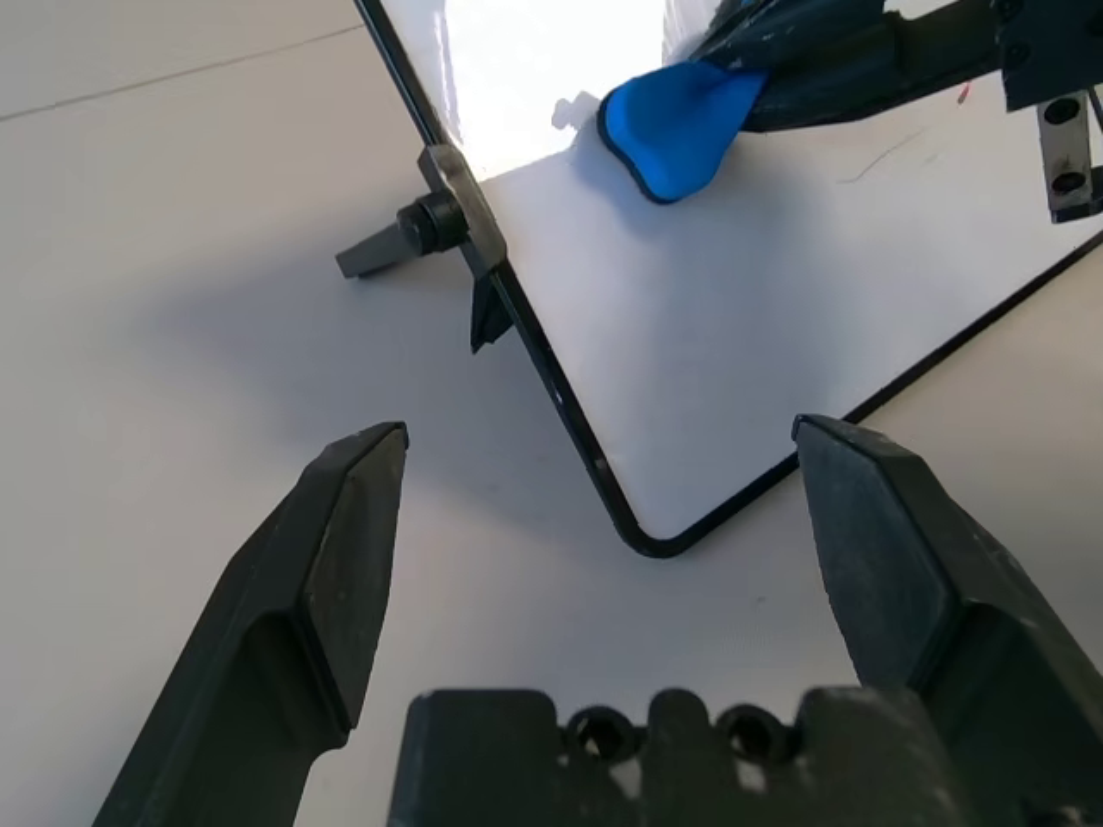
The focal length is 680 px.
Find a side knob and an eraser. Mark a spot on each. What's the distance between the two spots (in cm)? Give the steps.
Side knob: pixel (409, 230), depth ~ 8.5 cm
Eraser: pixel (674, 124), depth ~ 9.6 cm
Offset in the image plane ~ 4.0 cm
Depth offset = 9.6 - 8.5 = 1.1 cm
Distance = sqrt(offset in the image plane**2 + depth offset**2) = sqrt(4.0**2 + 1.1**2) = 4.1 cm
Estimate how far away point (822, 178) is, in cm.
11.6
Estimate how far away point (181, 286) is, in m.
0.148
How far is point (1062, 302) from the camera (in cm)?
15.6
